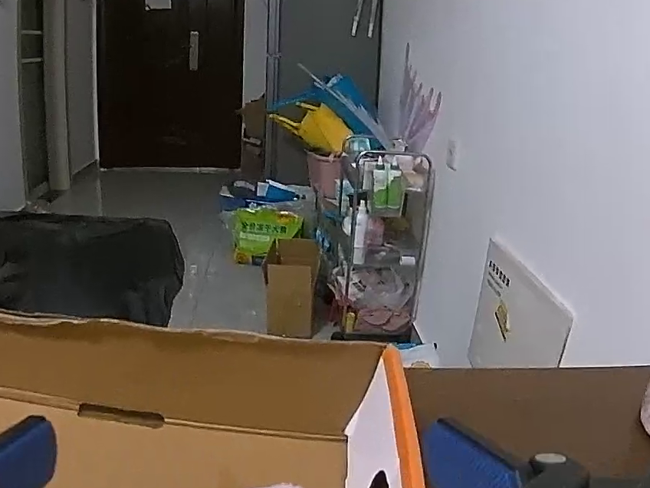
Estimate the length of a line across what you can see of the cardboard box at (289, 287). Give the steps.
True size ≈ 17.4 cm
Opposite edges: (266, 285), (315, 290)
Apparent size = sqrt((315 - 266)^2 + (290 - 285)^2) = 49 px
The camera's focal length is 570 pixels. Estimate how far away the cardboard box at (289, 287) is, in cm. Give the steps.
Depth = focal length * true size / apparent size = 570 * 17.4 / 49 = 202.4 cm
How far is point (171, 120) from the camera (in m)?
4.523
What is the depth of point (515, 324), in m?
1.098
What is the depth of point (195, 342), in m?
0.331
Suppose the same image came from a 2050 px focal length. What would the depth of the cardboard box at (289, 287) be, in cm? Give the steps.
Depth = focal length * true size / apparent size = 2050 * 17.4 / 49 = 728.0 cm
